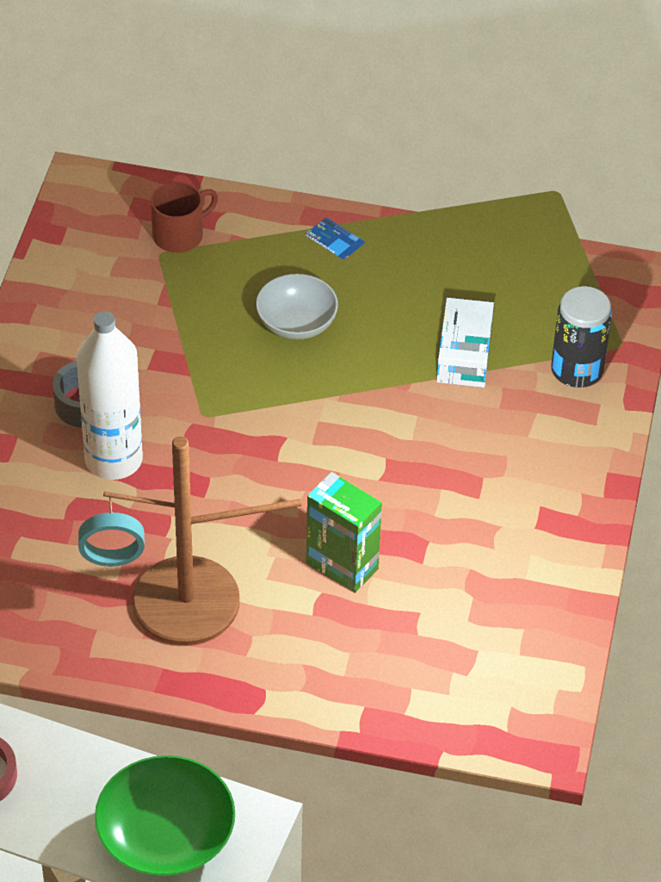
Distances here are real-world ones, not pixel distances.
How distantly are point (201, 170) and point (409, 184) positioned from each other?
44.6cm

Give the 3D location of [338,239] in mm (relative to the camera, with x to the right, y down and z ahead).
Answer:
(13, -329, 4407)

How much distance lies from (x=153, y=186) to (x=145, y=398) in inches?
18.37

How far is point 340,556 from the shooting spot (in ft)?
12.814

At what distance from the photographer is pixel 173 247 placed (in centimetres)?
437.4

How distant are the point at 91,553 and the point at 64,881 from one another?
48.9cm

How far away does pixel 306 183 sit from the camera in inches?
226.62

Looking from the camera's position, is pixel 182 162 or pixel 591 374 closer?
pixel 591 374

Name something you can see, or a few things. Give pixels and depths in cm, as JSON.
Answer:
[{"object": "card", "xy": [335, 238], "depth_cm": 440.9}, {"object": "mug", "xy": [179, 215], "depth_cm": 443.0}]

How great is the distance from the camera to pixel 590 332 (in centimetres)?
410.6

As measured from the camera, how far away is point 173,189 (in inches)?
172.58

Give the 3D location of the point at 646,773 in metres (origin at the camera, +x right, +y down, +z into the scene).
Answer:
(0.565, 0.593, 4.810)

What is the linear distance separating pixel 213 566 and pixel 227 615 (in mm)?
92

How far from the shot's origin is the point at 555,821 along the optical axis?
15.557ft

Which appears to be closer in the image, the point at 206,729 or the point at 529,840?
the point at 206,729

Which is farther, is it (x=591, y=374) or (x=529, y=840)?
(x=529, y=840)

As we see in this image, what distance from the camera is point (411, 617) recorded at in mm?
3919

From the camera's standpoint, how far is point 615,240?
18.582ft
